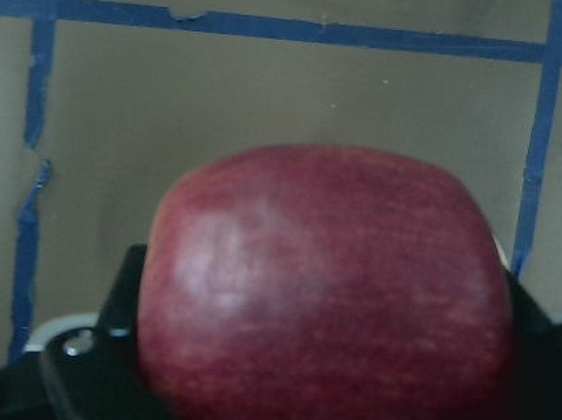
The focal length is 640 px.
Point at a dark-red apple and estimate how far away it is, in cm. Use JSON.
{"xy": [326, 308], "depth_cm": 10.6}
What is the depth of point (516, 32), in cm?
31.4
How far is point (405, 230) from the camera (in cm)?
11.6
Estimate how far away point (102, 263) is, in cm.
30.0
